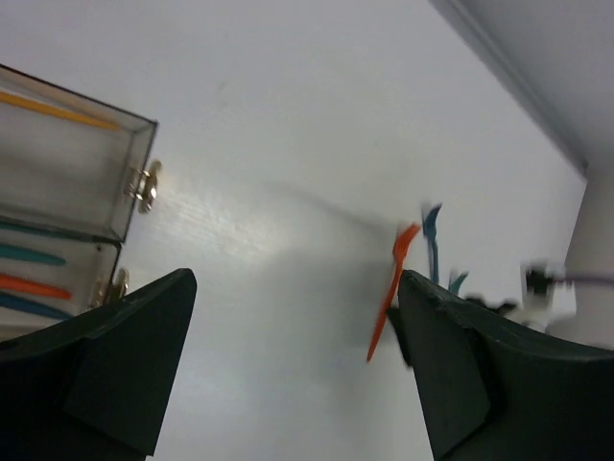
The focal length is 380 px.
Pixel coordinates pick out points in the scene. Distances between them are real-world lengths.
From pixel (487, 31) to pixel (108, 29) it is 493 mm.
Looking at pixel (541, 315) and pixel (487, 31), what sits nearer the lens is pixel (541, 315).
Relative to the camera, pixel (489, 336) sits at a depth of 77 mm.
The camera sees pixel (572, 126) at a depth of 661 mm.
